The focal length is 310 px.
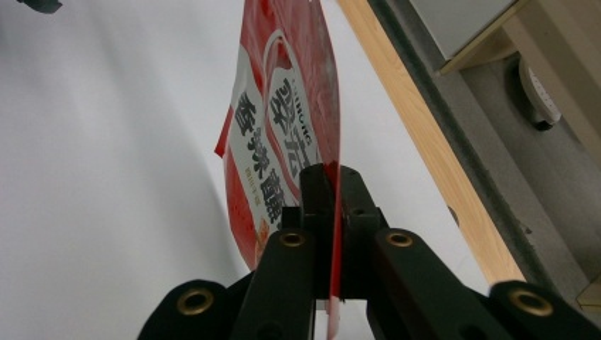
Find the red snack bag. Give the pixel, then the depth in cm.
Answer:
[288,119], 13.8 cm

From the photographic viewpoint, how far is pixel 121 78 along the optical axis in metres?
0.34

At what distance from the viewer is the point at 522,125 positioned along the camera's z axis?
156.1 cm

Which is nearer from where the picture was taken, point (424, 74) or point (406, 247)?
point (406, 247)

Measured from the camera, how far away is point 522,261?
1.25 meters

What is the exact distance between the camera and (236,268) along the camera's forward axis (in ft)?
1.01

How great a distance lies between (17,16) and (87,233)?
0.25 m

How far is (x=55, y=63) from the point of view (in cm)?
32.0

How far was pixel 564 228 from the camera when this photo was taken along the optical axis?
139.5 cm

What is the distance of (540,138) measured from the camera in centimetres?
157.3

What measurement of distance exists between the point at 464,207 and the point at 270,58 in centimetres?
42.1

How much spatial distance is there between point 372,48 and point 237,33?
230 mm

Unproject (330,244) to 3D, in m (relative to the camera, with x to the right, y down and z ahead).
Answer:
(0.008, 0.019, 0.079)

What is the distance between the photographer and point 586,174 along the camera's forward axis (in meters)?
1.59

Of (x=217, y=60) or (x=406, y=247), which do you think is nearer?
(x=406, y=247)

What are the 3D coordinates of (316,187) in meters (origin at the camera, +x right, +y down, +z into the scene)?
(0.005, 0.005, 0.092)

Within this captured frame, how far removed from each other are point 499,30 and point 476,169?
0.59 m

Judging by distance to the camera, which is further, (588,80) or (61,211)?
(588,80)
